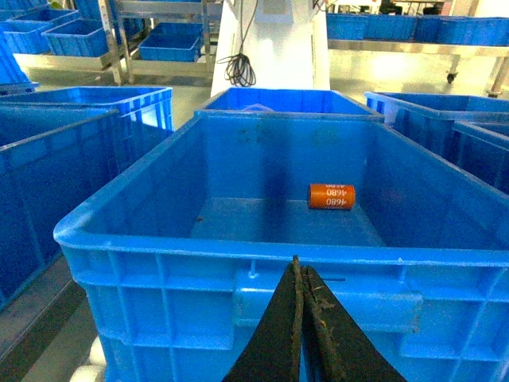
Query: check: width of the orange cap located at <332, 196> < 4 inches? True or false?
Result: true
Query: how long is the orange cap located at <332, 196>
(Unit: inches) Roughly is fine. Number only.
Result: 3
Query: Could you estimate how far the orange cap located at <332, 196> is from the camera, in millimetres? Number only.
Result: 556
